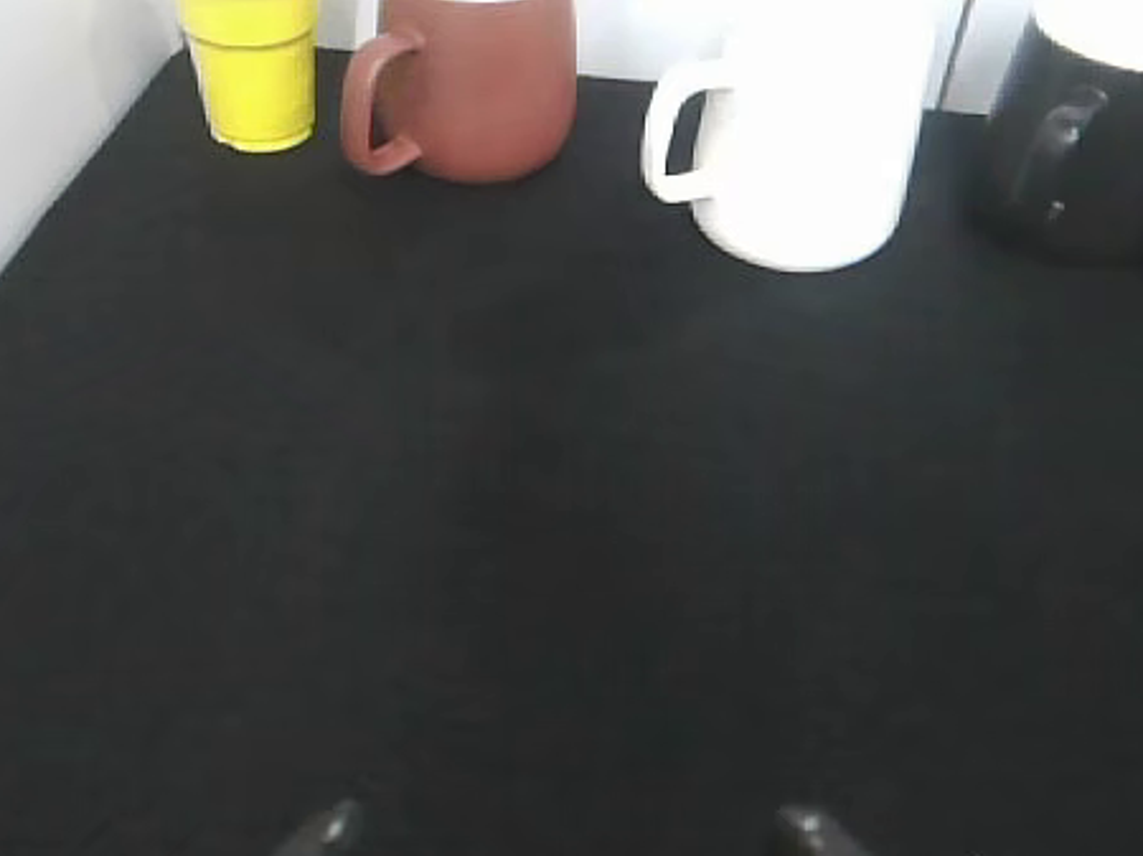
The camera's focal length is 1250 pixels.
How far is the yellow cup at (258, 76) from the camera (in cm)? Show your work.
True size ≈ 5.2 cm
Endpoints: (196, 76), (316, 76)
Size in pixels = 316 - 196 = 120 px
Distance from the camera = focal length · true size / size in pixels = 1250 · 5.2 / 120 = 54.2 cm
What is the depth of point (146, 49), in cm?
60.7
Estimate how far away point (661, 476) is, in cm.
42.7
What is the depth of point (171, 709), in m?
0.351
